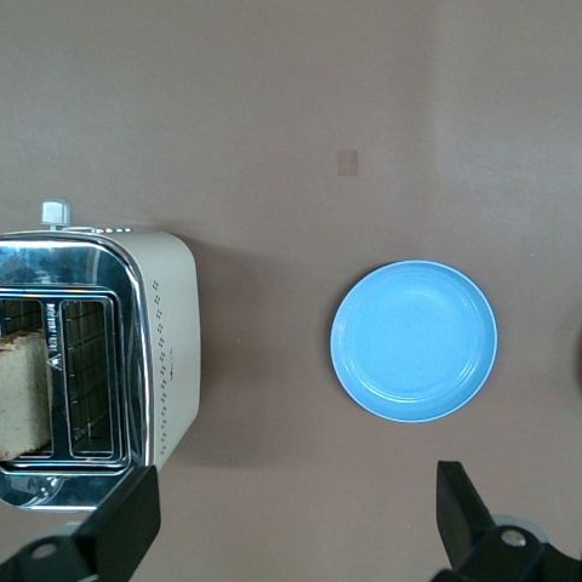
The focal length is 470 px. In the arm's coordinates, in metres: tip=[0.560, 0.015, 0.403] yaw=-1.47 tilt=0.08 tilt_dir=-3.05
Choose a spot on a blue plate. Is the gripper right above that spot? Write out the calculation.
Blue plate: at (415, 327)
Spot straight below the gripper: (323, 290)
Offset right in the picture ≈ 0.111 m
Offset up in the picture ≈ -0.047 m
Picture right, in the arm's axes = (cos(yaw), sin(yaw)) = (cos(-1.47), sin(-1.47)) = (0.101, -0.995)
Picture up, in the arm's axes = (-sin(yaw), cos(yaw)) = (0.995, 0.101)
Move = offset right × picture right + offset up × picture up = 0.111 × (0.101, -0.995) + (-0.047) × (0.995, 0.101) = (-0.036, -0.115) m
New position = tip + move = (0.560, 0.015) + (-0.036, -0.115) = (0.524, -0.100) m
Distance to move = √((-0.036)² + (-0.115)²) = 0.121 m
Lined up (within 0.02 m)? 0.121 ≥ 0.02, so no
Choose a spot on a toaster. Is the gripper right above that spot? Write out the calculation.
Toaster: at (110, 294)
Spot straight below the gripper: (323, 290)
Offset right in the picture ≈ -0.171 m
Offset up in the picture ≈ 0.030 m
Picture right, in the arm's axes = (cos(yaw), sin(yaw)) = (cos(-1.47), sin(-1.47)) = (0.101, -0.995)
Picture up, in the arm's axes = (-sin(yaw), cos(yaw)) = (0.995, 0.101)
Move = offset right × picture right + offset up × picture up = -0.171 × (0.101, -0.995) + 0.030 × (0.995, 0.101) = (0.013, 0.173) m
New position = tip + move = (0.560, 0.015) + (0.013, 0.173) = (0.573, 0.188) m
Distance to move = √(0.013² + 0.173²) = 0.173 m
Lined up (within 0.02 m)? 0.173 ≥ 0.02, so no
